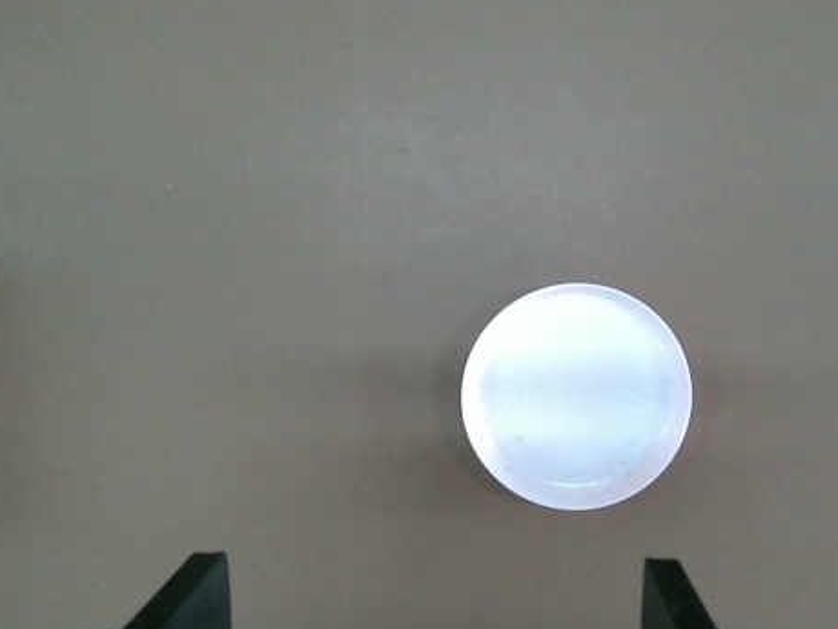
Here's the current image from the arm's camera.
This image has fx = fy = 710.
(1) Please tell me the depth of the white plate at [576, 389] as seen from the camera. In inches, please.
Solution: 22.8 inches
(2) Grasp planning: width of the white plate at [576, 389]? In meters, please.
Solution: 0.185 meters
